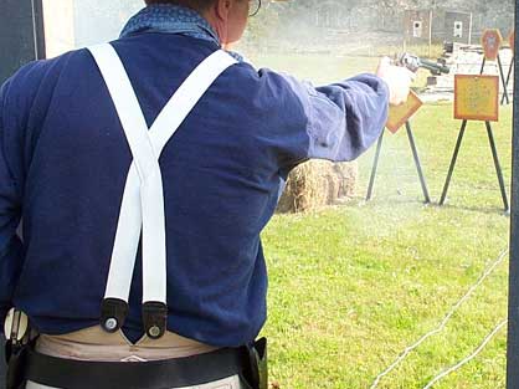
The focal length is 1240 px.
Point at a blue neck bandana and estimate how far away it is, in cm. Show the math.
Pixel: (173, 24)
Edges: (133, 16), (243, 59)
Span in the image = sqrt((243 - 133)**2 + (59 - 16)**2) = 118 px
True span ~ 22.3 cm
Distance = focal length * true span / span in the image = 1240 * 22.3 / 118 = 234.3 cm
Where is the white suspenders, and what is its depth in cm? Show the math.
Pixel: (145, 189)
Edges: (118, 328), (207, 57)
Span in the image = sqrt((207 - 118)**2 + (328 - 57)**2) = 285 px
True span ~ 51.4 cm
Distance = focal length * true span / span in the image = 1240 * 51.4 / 285 = 223.6 cm
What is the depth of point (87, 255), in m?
2.250
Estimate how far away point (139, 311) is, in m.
2.269
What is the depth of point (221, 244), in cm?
230.5
